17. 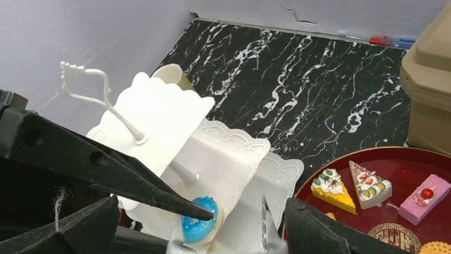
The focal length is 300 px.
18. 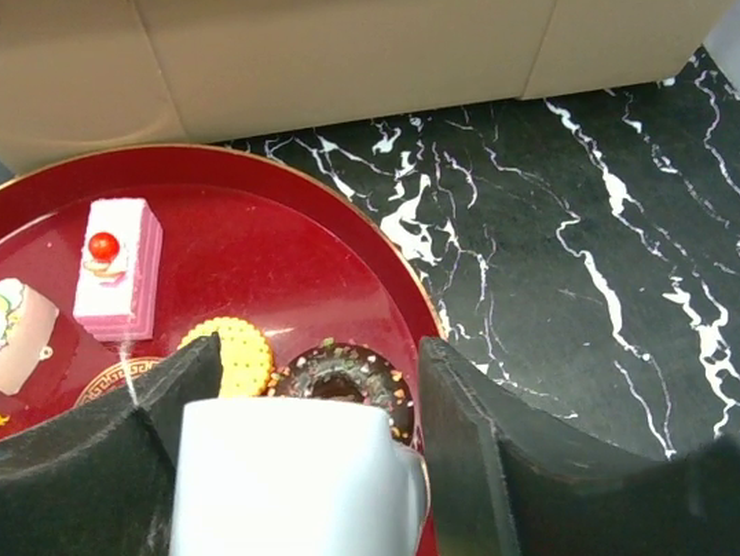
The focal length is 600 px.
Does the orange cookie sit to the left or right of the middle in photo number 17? right
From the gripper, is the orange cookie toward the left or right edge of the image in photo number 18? left
